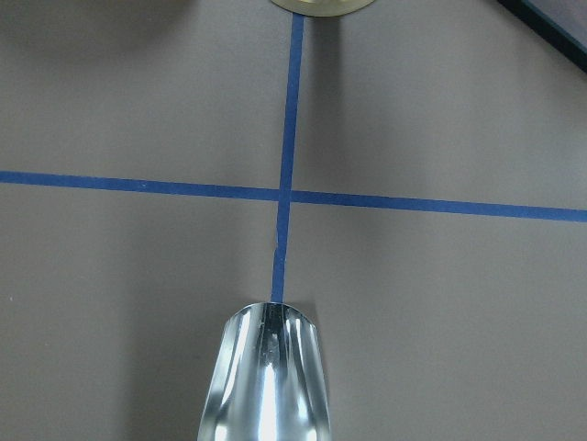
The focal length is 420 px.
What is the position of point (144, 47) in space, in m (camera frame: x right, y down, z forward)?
(-0.129, -0.148, 0.365)

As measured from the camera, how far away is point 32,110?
360 millimetres

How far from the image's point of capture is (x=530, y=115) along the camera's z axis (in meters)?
0.36

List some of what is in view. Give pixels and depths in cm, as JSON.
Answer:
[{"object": "shiny metal scoop", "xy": [271, 377], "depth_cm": 32.7}]

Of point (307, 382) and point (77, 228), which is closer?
point (307, 382)

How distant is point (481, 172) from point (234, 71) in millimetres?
228

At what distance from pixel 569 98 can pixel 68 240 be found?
444 mm

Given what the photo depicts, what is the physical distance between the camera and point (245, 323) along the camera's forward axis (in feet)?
1.11

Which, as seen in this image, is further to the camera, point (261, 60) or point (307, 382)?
point (261, 60)

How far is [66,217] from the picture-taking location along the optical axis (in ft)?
1.17

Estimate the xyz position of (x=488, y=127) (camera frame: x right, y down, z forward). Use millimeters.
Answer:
(166, -79, 364)

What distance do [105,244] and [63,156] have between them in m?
0.08

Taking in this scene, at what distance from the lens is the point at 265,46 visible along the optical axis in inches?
14.41

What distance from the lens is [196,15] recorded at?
14.45 inches

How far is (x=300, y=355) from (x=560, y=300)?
0.22m

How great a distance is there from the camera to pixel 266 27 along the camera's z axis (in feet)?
1.20

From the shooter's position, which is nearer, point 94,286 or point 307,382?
point 307,382

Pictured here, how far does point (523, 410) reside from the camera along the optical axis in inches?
13.78
